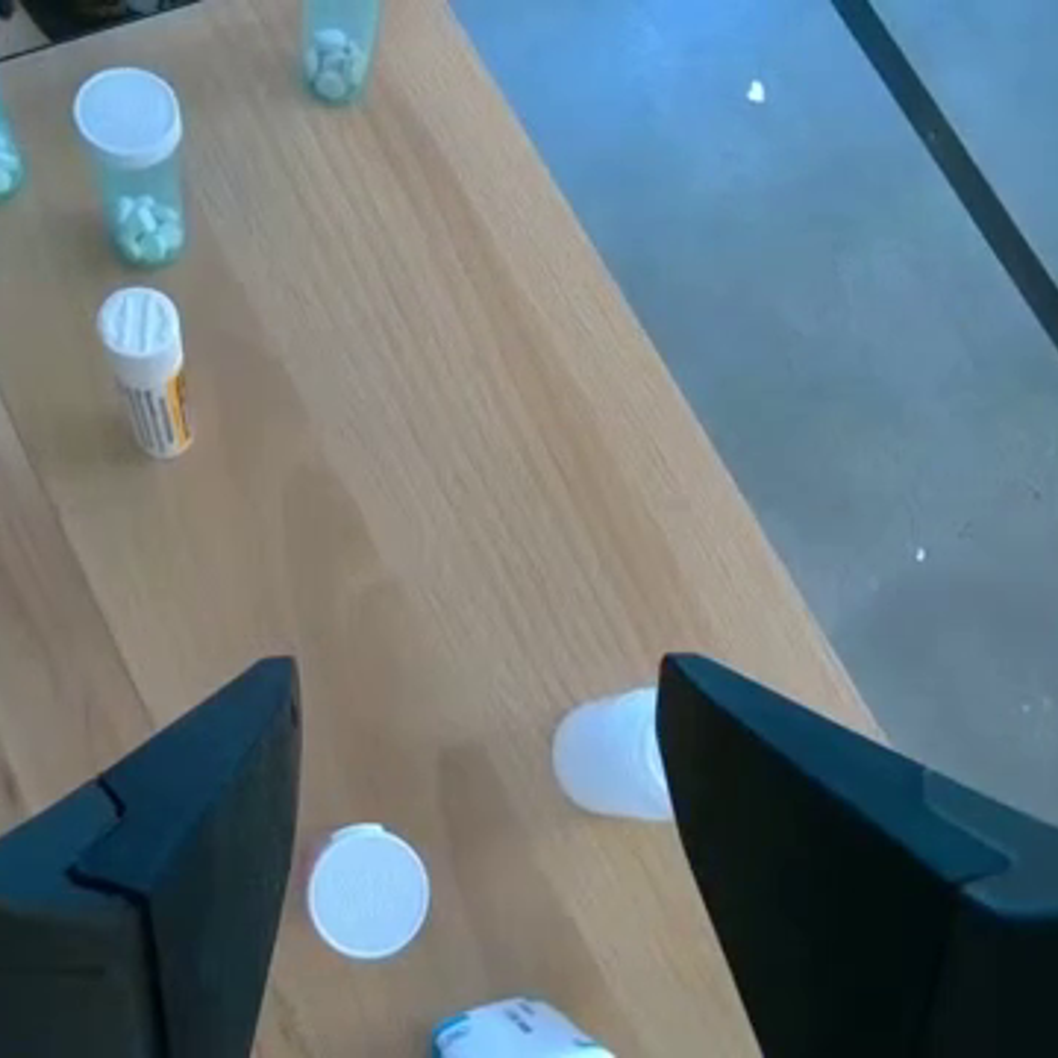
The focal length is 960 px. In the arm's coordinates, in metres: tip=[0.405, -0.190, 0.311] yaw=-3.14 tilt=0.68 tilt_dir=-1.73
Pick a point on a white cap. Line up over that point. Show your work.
White cap: pixel (371, 889)
Where the gripper would land: (361, 777)
Offset right in the picture ≈ -0.002 m
Offset up in the picture ≈ -0.026 m
Picture right, in the arm's axes = (cos(yaw), sin(yaw)) = (cos(-3.14), sin(-3.14)) = (-1.000, -0.002)
Picture up, in the arm's axes = (-sin(yaw), cos(yaw)) = (0.002, -1.000)
Move = offset right × picture right + offset up × picture up = -0.002 × (-1.000, -0.002) + (-0.026) × (0.002, -1.000) = (0.002, 0.026) m
Goal = tip + move = (0.405, -0.190) + (0.002, 0.026) = (0.407, -0.164) m
Length of the move = √(0.002² + 0.026²) = 0.026 m
Lined up before the move (within 0.02 m)? 0.026 ≥ 0.02, so no
